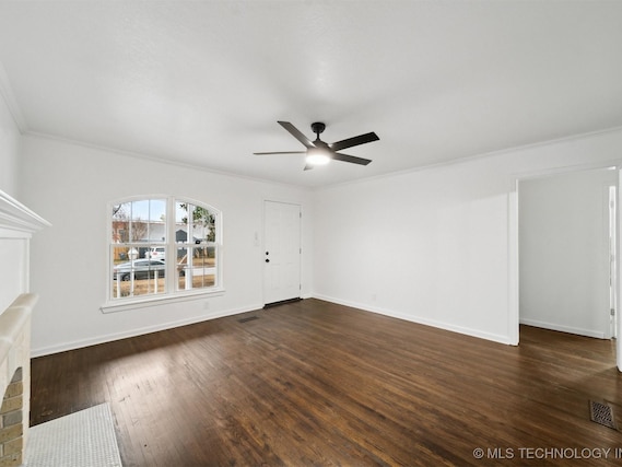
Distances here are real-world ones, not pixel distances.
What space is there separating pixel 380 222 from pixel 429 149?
175cm

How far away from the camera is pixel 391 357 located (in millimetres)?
3143

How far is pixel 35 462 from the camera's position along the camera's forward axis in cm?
179

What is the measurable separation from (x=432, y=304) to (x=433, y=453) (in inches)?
108

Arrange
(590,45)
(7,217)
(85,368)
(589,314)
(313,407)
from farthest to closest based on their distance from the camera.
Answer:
(589,314) > (85,368) > (313,407) > (590,45) > (7,217)

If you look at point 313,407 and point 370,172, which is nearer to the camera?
point 313,407

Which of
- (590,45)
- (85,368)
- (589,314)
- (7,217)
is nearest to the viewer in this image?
(7,217)

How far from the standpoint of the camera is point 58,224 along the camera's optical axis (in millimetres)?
3461

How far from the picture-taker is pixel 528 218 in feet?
13.9

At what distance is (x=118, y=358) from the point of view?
3.25 m

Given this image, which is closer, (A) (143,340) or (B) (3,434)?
(B) (3,434)

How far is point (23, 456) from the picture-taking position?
5.76 ft

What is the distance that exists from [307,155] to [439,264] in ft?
9.13

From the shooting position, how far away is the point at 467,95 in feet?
7.18

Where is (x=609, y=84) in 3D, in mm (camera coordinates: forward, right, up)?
(1997, 2345, 1165)

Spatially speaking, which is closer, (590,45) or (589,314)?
(590,45)

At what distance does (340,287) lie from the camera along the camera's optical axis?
573 centimetres

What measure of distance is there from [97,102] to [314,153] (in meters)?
1.96

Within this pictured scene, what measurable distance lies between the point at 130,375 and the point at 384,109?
3647 millimetres

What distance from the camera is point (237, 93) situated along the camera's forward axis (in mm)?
2244

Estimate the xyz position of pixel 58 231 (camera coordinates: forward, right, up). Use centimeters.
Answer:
(345, -308, 3)

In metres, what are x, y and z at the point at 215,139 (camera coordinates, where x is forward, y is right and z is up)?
(3.28, -1.13, 1.12)

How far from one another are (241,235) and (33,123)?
2940 millimetres
